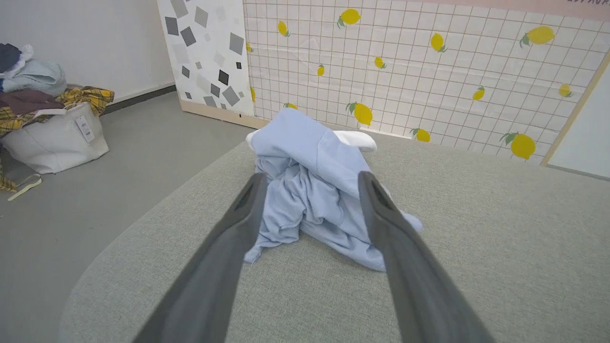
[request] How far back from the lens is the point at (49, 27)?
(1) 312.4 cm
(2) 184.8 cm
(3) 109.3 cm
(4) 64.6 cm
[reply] 3
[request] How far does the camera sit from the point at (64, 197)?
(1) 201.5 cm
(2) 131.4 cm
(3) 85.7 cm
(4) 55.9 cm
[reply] 3
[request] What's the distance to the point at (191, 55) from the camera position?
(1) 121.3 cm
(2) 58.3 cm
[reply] 1
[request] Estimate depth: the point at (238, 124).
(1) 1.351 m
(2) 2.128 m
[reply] 1
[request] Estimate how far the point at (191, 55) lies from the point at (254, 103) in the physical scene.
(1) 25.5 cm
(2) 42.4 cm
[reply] 2
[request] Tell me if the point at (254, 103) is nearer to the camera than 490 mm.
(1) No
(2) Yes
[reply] 1
